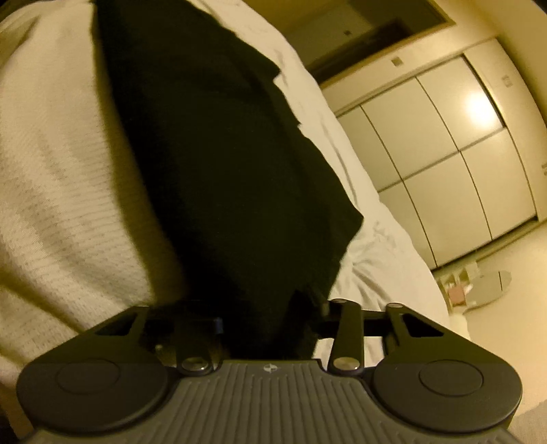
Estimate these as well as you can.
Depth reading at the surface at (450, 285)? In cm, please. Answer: 172
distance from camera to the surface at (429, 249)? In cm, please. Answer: 203
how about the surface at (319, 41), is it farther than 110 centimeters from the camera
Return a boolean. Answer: true
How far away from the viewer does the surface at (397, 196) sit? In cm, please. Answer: 207
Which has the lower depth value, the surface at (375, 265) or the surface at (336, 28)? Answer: surface at (375, 265)
